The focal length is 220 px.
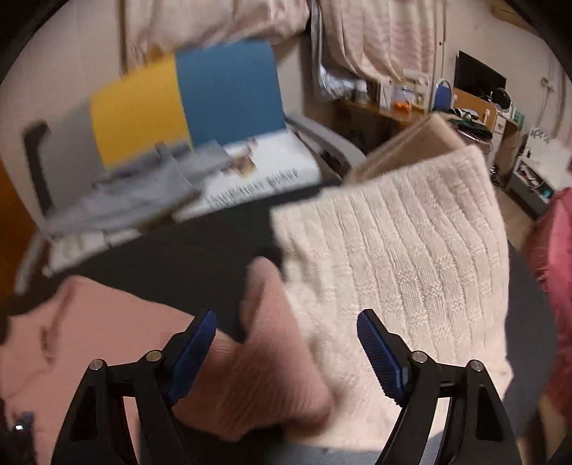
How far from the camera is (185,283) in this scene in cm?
28.7

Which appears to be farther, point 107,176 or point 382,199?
point 107,176

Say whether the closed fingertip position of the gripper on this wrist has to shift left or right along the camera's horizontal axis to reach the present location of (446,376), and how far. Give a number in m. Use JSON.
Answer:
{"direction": "right", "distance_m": 0.057}

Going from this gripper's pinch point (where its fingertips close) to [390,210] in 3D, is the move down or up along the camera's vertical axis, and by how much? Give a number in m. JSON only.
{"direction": "up", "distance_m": 0.077}

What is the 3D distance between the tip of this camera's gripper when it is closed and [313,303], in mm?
77

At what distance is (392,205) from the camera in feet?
0.661

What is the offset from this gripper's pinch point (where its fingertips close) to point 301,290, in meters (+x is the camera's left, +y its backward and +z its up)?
(-0.016, -0.080, -0.002)

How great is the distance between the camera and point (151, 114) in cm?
59.0

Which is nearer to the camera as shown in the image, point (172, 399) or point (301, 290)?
point (172, 399)

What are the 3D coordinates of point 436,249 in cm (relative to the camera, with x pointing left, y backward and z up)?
(-14.7, -17.6, 0.1)

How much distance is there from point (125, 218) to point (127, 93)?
51.3cm

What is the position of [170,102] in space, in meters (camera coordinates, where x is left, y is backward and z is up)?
(0.420, -0.596, 0.543)

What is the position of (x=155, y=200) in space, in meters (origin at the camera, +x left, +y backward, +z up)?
(0.377, -0.554, 0.146)

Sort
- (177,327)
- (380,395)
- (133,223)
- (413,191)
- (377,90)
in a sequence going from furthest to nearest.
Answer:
(377,90), (133,223), (177,327), (413,191), (380,395)

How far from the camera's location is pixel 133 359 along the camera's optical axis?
19.9 cm

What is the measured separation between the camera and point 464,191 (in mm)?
163

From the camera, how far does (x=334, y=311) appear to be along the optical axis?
0.193 m

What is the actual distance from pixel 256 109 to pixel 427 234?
0.800 metres

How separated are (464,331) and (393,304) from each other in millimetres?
91

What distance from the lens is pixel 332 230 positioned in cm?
21.7

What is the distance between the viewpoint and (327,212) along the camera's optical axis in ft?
0.736

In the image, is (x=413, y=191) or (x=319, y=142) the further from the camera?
(x=319, y=142)

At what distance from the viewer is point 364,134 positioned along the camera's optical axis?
3.528 feet

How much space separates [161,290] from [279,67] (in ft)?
3.675

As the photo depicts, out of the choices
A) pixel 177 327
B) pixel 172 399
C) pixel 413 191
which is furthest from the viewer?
pixel 177 327

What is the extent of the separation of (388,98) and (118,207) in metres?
1.251

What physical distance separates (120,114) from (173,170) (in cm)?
37.0
